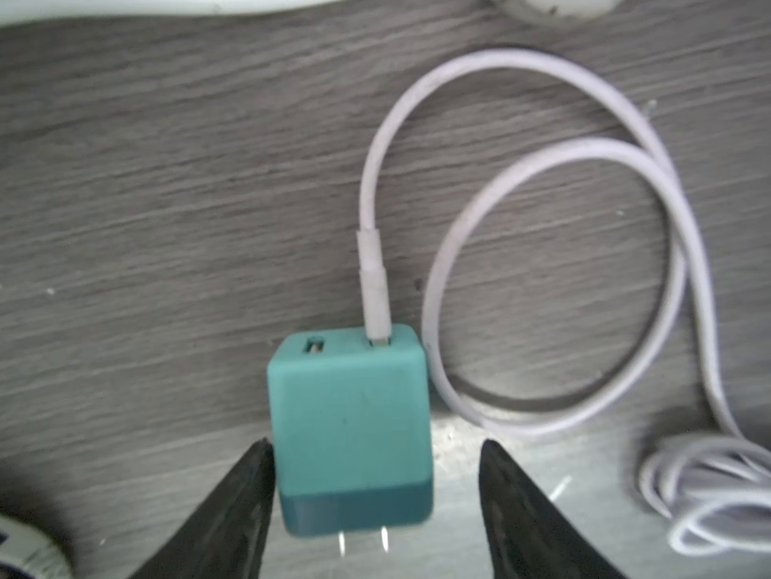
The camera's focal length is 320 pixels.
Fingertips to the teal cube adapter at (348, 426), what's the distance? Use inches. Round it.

The gap is 1 in.

